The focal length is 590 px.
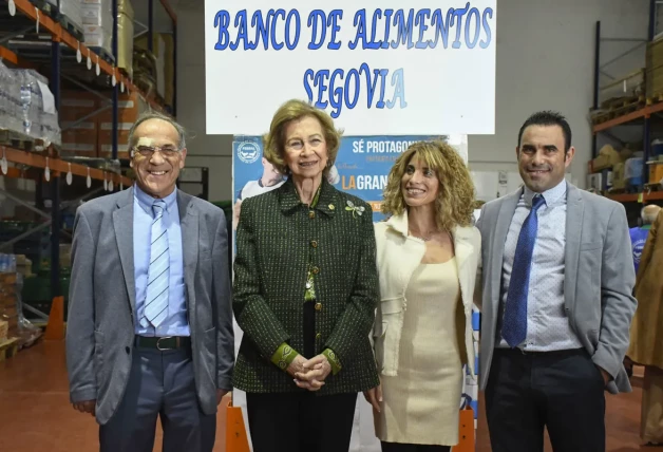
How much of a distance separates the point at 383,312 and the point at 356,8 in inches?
59.6

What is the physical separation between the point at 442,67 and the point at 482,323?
4.16 ft

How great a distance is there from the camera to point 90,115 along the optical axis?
288 inches

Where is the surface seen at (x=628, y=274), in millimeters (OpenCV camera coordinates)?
(1050, 170, 2090)

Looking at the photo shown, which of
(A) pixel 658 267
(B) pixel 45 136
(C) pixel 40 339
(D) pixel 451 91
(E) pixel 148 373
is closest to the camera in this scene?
(E) pixel 148 373

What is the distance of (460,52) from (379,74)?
39cm

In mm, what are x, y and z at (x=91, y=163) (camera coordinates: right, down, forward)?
(-2760, -722, 6797)

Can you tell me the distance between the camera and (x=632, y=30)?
10.4 meters

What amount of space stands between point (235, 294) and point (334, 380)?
15.6 inches

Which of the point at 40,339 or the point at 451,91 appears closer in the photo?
the point at 451,91

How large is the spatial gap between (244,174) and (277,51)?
1.98ft

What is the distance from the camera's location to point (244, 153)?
9.25 ft

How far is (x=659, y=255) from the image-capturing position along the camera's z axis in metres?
3.60

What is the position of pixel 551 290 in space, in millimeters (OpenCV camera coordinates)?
(770, 227, 2068)

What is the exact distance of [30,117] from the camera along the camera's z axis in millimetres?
5039

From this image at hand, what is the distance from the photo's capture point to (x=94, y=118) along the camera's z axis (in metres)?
7.51

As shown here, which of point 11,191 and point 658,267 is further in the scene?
point 11,191

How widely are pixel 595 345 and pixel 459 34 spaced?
1529 millimetres

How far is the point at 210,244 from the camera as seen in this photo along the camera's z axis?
76.4 inches

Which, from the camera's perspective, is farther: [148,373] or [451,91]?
[451,91]

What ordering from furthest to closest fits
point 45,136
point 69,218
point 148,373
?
point 69,218, point 45,136, point 148,373

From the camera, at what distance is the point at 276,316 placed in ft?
5.81

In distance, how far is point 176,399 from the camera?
184 cm
